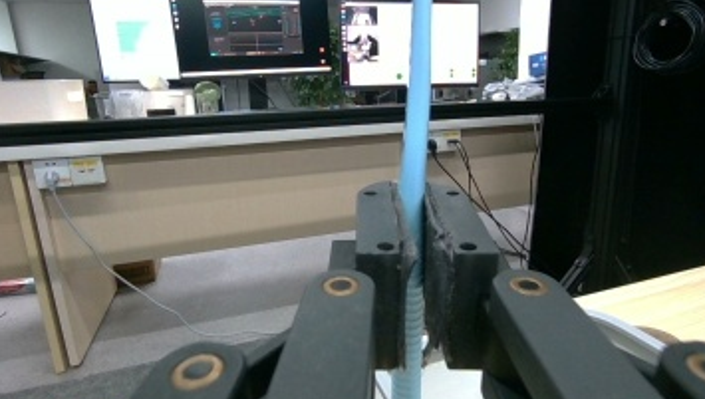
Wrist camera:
the spot at pixel (x=604, y=100) depth from viewpoint (m): 1.2
estimated depth of the screens at (x=209, y=30) (m): 1.7
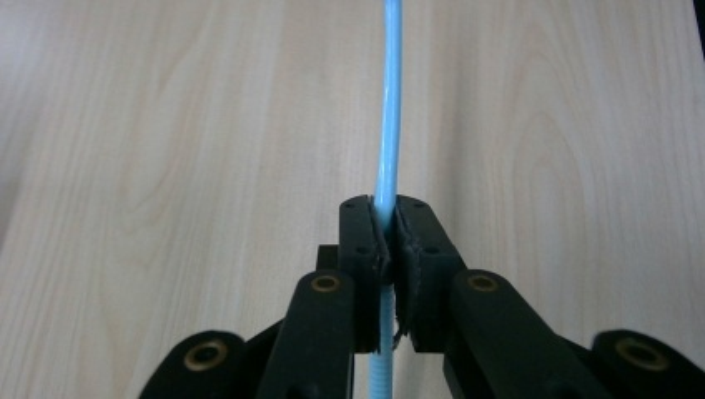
the spot at pixel (x=34, y=379) depth from viewpoint (m): 0.2
estimated depth of the spot at pixel (x=125, y=122) (m): 0.2
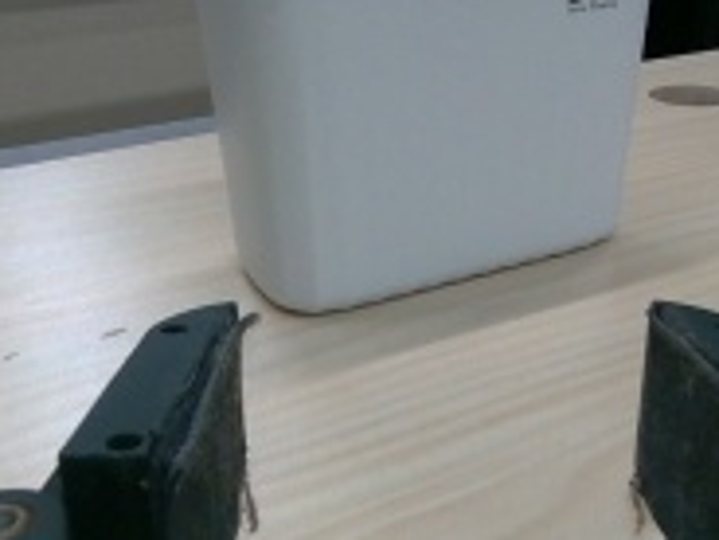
the spot at pixel (x=545, y=131) depth from viewpoint (m): 0.3
estimated depth of the holder at (x=431, y=111) (m): 0.3
